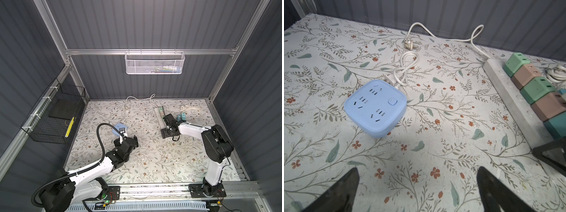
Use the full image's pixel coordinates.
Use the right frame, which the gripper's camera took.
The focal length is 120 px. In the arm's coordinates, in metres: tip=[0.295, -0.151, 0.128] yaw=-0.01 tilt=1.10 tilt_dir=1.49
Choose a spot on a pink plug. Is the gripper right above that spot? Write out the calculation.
Pink plug: pixel (548, 106)
Going straight down, the gripper lands at: (406, 187)
Error right in the picture ≈ 0.285 m
Error up in the picture ≈ 0.128 m
Picture right, in the arm's axes = (cos(yaw), sin(yaw)) = (cos(-0.01), sin(-0.01)) = (1.000, -0.010)
Picture up, in the arm's axes = (-sin(yaw), cos(yaw)) = (0.010, 1.000)
Move = error right × picture right + error up × picture up = 0.285 × (1.000, -0.010) + 0.128 × (0.010, 1.000) = (0.286, 0.125) m
New position = tip + move = (0.295, -0.151) + (0.286, 0.125) = (0.581, -0.026) m
Distance to move = √(0.286² + 0.125²) = 0.312 m
Lined up (within 0.02 m)? 0.312 ≥ 0.02, so no
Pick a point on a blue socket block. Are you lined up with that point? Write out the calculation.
Blue socket block: pixel (375, 110)
Going straight down, the gripper lands at: (406, 187)
Error right in the picture ≈ -0.064 m
Error up in the picture ≈ 0.110 m
Picture right, in the arm's axes = (cos(yaw), sin(yaw)) = (cos(-0.01), sin(-0.01)) = (1.000, -0.010)
Picture up, in the arm's axes = (-sin(yaw), cos(yaw)) = (0.010, 1.000)
Move = error right × picture right + error up × picture up = -0.064 × (1.000, -0.010) + 0.110 × (0.010, 1.000) = (-0.063, 0.111) m
New position = tip + move = (0.295, -0.151) + (-0.063, 0.111) = (0.232, -0.040) m
Distance to move = √((-0.063)² + 0.111²) = 0.128 m
Lined up (within 0.02 m)? 0.128 ≥ 0.02, so no
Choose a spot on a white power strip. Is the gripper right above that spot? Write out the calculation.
White power strip: pixel (510, 100)
Going straight down, the gripper lands at: (406, 187)
Error right in the picture ≈ 0.248 m
Error up in the picture ≈ 0.167 m
Picture right, in the arm's axes = (cos(yaw), sin(yaw)) = (cos(-0.01), sin(-0.01)) = (1.000, -0.010)
Picture up, in the arm's axes = (-sin(yaw), cos(yaw)) = (0.010, 1.000)
Move = error right × picture right + error up × picture up = 0.248 × (1.000, -0.010) + 0.167 × (0.010, 1.000) = (0.250, 0.165) m
New position = tip + move = (0.295, -0.151) + (0.250, 0.165) = (0.545, 0.014) m
Distance to move = √(0.250² + 0.165²) = 0.300 m
Lined up (within 0.02 m)? 0.300 ≥ 0.02, so no
